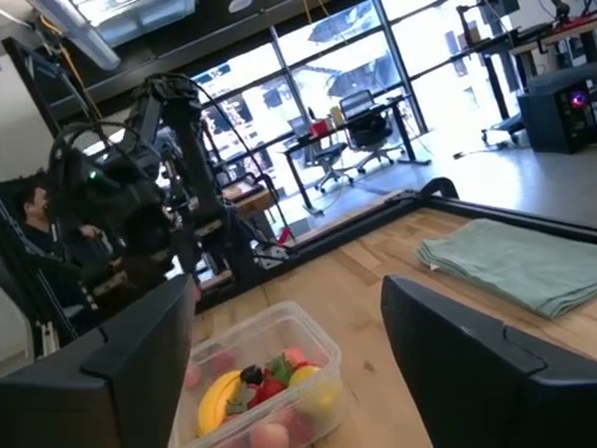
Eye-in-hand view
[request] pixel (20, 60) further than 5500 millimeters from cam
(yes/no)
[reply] no
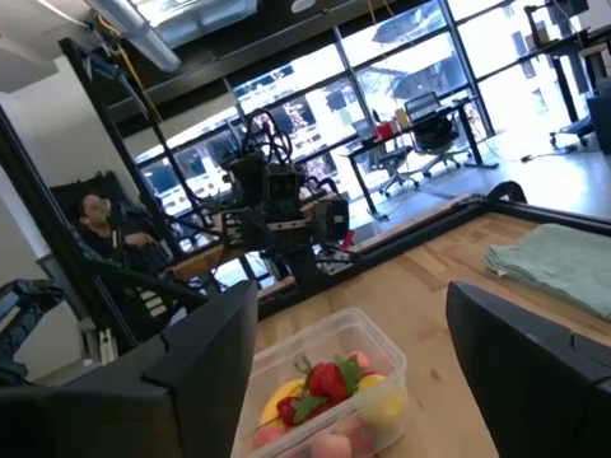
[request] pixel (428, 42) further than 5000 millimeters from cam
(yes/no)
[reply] no
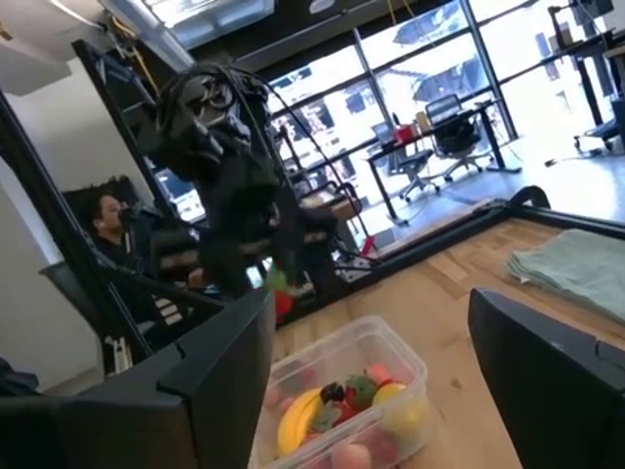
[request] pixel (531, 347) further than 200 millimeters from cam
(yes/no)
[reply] no
